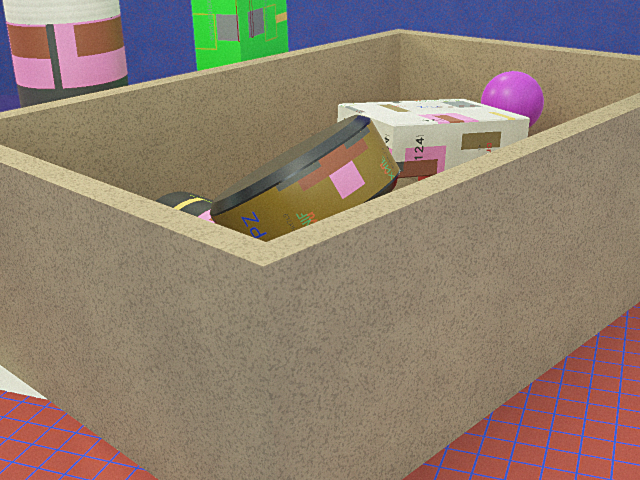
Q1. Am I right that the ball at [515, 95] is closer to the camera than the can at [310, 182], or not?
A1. No.

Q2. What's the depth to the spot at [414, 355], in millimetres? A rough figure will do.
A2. Estimated at 339 mm.

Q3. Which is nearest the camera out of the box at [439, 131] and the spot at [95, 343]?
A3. The closer one is the spot at [95, 343].

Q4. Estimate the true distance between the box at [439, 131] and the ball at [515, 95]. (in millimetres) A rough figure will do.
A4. roughly 116 mm

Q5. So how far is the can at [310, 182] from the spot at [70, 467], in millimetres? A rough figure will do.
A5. ~161 mm

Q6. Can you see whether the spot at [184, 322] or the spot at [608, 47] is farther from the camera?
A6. The spot at [608, 47] is deeper.

